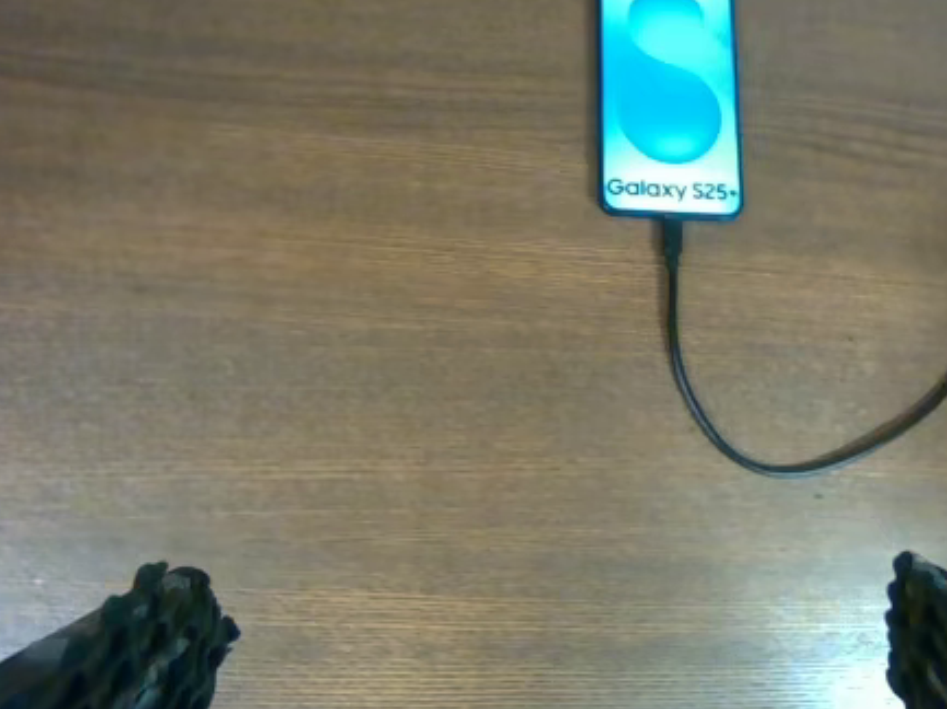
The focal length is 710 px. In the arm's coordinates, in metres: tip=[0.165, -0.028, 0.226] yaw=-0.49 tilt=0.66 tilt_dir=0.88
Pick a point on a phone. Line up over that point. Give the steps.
Phone: at (670, 71)
Going straight down, the gripper lands at: (477, 520)
Offset right in the picture ≈ 0.094 m
Offset up in the picture ≈ 0.232 m
Picture right, in the arm's axes = (cos(yaw), sin(yaw)) = (cos(-0.49), sin(-0.49)) = (0.882, -0.471)
Picture up, in the arm's axes = (-sin(yaw), cos(yaw)) = (0.471, 0.882)
Move = offset right × picture right + offset up × picture up = 0.094 × (0.882, -0.471) + 0.232 × (0.471, 0.882) = (0.192, 0.160) m
Target = tip + move = (0.165, -0.028) + (0.192, 0.160) = (0.357, 0.132) m
Length of the move = √(0.192² + 0.160²) = 0.250 m
Already lined up (within 0.02 m)? 0.250 ≥ 0.02, so no
